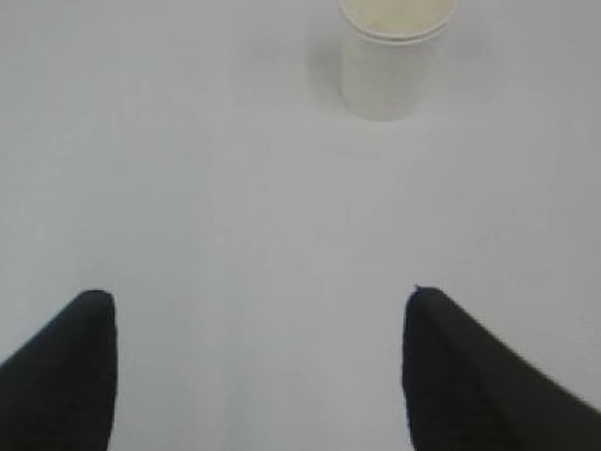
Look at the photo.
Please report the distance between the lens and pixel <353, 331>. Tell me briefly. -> Depth: 14.4 inches.
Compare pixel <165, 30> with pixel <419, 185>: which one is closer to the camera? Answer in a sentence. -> I'd say pixel <419, 185>.
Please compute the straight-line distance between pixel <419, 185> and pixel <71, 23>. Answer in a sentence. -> That's roughly 11.5 inches.
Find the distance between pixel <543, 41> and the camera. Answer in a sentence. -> That's 19.4 inches.
